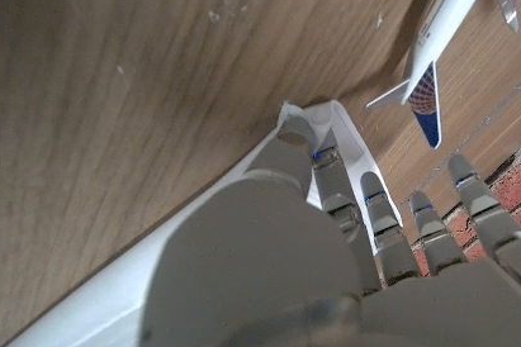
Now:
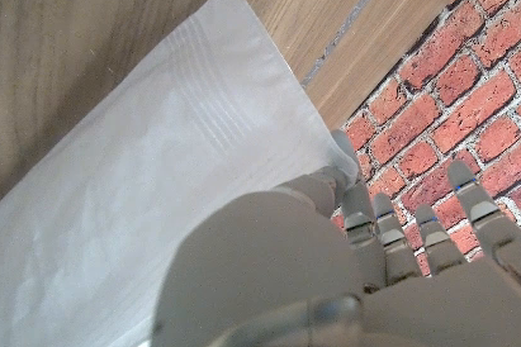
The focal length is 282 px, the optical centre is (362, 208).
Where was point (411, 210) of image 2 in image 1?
out of view
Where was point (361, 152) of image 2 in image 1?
hidden
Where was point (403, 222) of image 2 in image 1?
out of view
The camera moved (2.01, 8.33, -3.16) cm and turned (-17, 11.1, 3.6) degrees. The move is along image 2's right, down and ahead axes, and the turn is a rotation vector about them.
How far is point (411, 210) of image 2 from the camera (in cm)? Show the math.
Same point in image 1: out of view, so can't triangulate
Depth by eye ≈ 67.8 cm
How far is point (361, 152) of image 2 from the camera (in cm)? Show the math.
Same point in image 1: hidden, so can't triangulate
Depth by eye ≈ 69.0 cm
